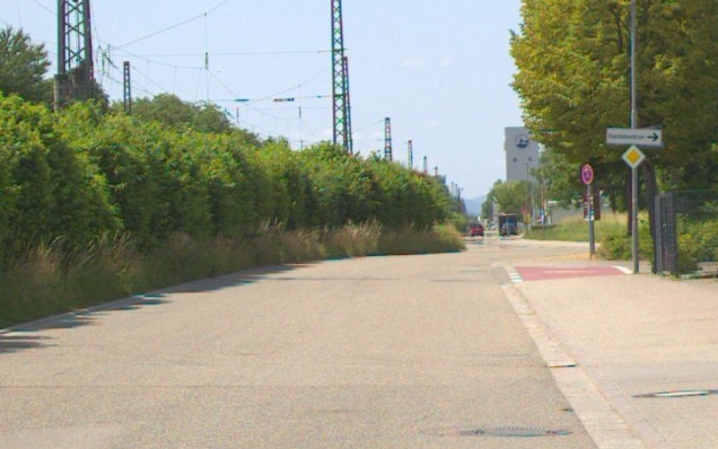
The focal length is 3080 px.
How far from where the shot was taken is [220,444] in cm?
2164

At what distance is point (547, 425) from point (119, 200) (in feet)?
116

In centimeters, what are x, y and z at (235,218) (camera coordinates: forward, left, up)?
(7691, 307, 14)

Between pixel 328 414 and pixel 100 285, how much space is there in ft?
86.7

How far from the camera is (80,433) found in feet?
74.8

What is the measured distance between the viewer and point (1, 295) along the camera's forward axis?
41.6m

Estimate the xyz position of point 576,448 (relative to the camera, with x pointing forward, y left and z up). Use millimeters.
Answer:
(20982, -1484, -1520)

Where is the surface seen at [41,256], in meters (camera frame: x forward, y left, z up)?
(50.23, 5.16, -0.52)

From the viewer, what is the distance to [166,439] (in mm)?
21891

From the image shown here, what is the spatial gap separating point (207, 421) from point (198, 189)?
149ft

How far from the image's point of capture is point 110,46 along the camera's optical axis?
75.2m

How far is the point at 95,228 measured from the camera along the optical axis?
2115 inches

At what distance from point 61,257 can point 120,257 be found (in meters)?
6.39

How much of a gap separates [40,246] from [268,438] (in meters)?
28.6

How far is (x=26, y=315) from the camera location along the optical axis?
43.3m

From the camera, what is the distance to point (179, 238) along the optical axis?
6722 cm

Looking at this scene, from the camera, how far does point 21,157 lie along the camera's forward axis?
4795cm
